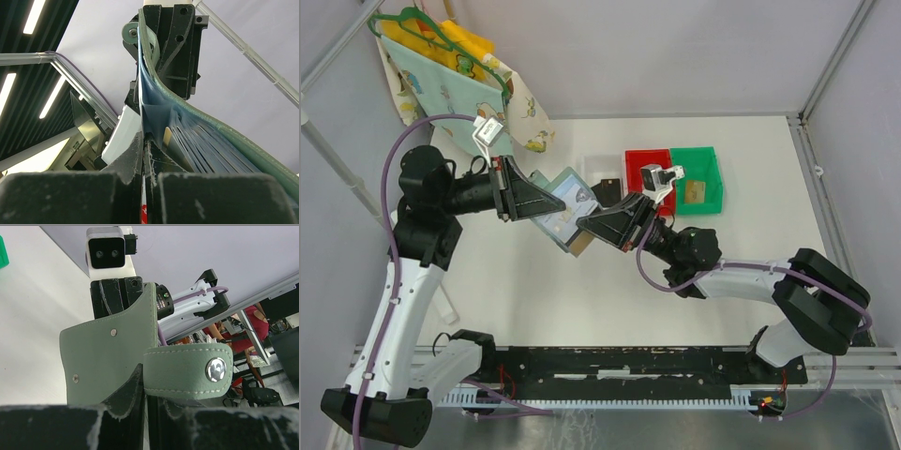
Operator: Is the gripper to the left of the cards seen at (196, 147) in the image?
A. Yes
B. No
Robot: A.
